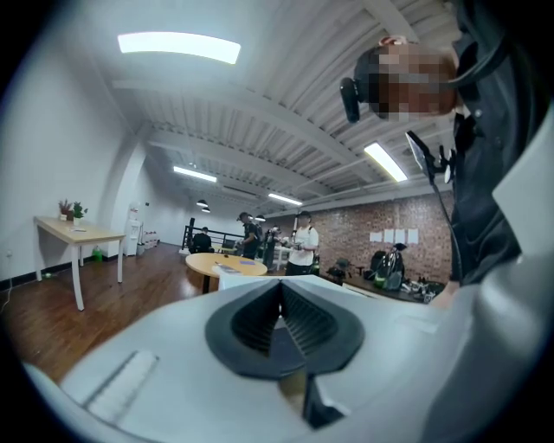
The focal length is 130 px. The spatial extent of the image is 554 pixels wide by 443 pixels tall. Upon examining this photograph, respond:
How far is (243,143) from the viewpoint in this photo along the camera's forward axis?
2446 millimetres

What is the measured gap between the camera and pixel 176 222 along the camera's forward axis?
13.876 feet

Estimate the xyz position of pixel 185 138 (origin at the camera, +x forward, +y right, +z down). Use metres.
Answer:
(2.195, -1.931, -1.696)

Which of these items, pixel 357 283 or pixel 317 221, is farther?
pixel 317 221

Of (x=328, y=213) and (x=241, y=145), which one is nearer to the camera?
(x=241, y=145)

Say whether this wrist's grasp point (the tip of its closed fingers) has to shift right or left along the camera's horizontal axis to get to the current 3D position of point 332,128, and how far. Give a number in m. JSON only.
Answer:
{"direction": "right", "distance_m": 0.878}

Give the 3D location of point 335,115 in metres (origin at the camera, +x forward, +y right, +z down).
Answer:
(1.472, 0.835, -1.443)

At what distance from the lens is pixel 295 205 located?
4.82m

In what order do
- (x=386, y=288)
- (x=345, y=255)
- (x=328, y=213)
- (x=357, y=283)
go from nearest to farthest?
(x=386, y=288)
(x=357, y=283)
(x=345, y=255)
(x=328, y=213)

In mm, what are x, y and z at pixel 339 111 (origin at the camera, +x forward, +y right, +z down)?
(1386, 867, -1456)

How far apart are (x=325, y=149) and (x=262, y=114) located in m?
1.06

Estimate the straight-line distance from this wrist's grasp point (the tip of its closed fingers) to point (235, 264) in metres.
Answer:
1.53

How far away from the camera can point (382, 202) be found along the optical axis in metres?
2.62

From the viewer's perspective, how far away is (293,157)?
2.71 meters

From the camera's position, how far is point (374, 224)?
8.848 feet

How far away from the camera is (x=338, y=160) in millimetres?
2036

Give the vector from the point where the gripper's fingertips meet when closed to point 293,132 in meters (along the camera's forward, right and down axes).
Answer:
(1.516, 0.237, -1.236)

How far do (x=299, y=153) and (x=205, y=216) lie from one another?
13.046 ft

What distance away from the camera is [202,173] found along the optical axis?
9.494ft

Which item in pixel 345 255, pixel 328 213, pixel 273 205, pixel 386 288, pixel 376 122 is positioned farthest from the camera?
pixel 273 205

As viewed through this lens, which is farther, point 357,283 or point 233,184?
point 233,184

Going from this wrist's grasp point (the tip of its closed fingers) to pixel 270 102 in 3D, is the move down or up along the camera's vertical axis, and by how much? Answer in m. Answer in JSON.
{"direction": "up", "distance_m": 1.572}

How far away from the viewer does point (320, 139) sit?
173.2 centimetres

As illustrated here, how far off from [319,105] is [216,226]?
469.5 cm

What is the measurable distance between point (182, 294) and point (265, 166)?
300.5cm

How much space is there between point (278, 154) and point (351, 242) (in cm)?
287.5

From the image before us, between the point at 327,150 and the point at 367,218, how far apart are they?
211.4 cm
